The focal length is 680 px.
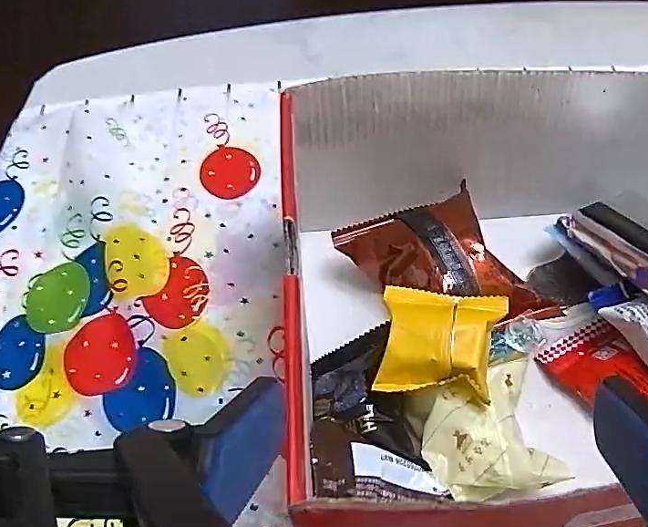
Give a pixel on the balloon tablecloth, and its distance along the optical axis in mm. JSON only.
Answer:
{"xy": [103, 294], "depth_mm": 390}

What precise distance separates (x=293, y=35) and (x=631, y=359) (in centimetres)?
37.7

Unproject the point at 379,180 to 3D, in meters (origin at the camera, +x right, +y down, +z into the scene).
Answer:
(0.031, -0.047, 0.381)

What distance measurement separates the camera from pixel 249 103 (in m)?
0.488

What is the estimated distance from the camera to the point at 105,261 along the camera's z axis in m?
0.403

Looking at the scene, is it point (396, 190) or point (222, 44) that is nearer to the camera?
point (396, 190)

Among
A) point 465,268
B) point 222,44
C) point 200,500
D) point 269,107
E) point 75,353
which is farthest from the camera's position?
point 222,44

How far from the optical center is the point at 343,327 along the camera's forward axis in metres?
0.370

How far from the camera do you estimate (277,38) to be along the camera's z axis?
54.3 centimetres

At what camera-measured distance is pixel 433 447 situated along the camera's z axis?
0.289 meters

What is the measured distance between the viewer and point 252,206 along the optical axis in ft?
1.403

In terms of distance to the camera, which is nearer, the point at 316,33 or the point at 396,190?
the point at 396,190

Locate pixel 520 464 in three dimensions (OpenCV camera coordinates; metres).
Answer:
(0.081, 0.087, 0.274)

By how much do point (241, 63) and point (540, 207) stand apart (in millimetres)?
263

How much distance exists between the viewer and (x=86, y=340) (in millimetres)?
371

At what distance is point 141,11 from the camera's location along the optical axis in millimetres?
1948

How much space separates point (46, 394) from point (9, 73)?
68.97 inches

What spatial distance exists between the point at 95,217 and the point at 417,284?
210 mm
